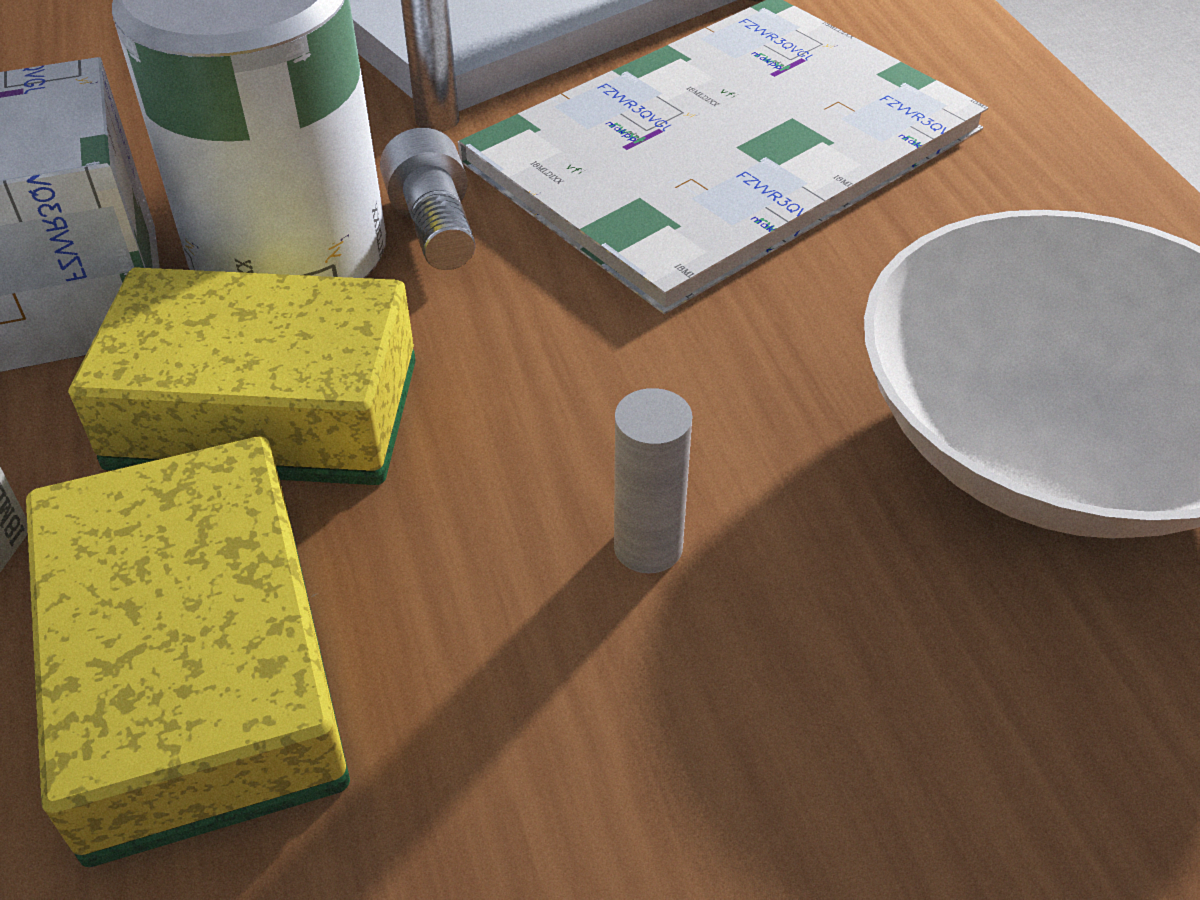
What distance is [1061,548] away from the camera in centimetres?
39.2

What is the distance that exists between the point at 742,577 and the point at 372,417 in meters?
0.122

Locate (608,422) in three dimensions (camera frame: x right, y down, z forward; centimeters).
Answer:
(0.3, -0.9, 42.9)

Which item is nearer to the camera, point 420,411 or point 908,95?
point 420,411

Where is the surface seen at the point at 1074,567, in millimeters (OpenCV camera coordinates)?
(143, 35, 387)

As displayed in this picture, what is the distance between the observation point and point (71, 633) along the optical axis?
333 mm

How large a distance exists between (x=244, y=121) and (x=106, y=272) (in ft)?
0.241

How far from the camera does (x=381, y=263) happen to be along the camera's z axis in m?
0.486

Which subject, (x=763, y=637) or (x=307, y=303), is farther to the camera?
(x=307, y=303)

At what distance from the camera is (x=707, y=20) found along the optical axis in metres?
0.609

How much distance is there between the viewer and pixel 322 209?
0.439 m

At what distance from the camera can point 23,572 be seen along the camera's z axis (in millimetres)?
387

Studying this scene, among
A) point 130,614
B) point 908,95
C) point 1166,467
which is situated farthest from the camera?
point 908,95

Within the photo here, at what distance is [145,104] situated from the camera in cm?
41.4

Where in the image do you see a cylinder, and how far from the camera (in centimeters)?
(651, 478), 35.4 centimeters

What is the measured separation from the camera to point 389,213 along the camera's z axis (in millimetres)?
507

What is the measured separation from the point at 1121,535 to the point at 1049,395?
0.083m

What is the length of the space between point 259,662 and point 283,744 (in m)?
0.025
